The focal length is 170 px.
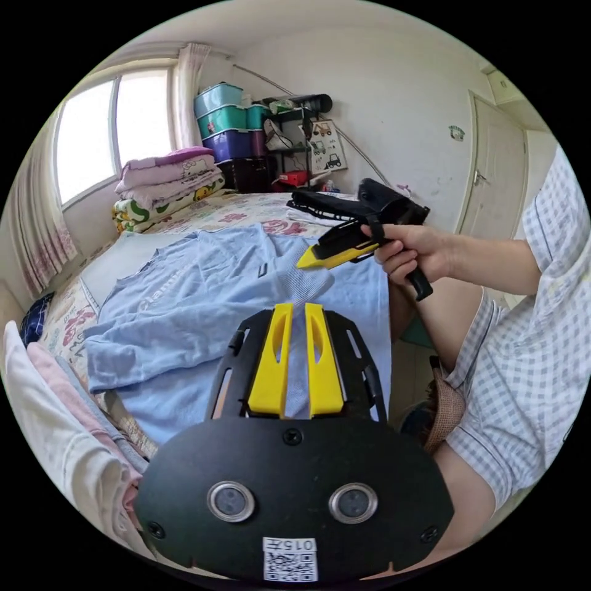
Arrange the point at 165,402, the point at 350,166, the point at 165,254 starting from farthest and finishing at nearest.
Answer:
the point at 350,166 > the point at 165,254 > the point at 165,402

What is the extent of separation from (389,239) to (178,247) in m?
0.683

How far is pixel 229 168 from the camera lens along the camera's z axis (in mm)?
1463

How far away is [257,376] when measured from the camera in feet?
0.237

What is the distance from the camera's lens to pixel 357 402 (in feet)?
0.201

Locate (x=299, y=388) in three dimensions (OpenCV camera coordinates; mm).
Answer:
(3, 111, 207)

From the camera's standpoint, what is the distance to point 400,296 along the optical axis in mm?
470

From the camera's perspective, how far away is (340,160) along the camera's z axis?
175.8 cm

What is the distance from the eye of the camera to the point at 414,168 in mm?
1441

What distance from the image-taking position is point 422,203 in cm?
164.3

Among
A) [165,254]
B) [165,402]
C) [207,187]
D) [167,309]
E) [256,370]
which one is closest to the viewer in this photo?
[256,370]

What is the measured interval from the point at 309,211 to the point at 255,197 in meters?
0.737

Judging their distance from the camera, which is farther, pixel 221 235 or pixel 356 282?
pixel 221 235

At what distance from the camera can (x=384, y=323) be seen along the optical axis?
0.288m

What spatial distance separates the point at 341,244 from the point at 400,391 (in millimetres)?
789

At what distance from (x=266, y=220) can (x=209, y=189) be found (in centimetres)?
104.8

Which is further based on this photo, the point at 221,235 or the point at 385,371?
the point at 221,235

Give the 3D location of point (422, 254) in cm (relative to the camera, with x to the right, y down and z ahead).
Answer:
(16.4, -6.1, 18.6)

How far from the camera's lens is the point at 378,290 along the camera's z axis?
0.347 meters

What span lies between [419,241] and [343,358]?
0.608 feet

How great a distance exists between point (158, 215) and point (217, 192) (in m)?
0.632

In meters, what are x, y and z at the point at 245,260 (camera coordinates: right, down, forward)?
(-0.134, -0.107, 0.437)
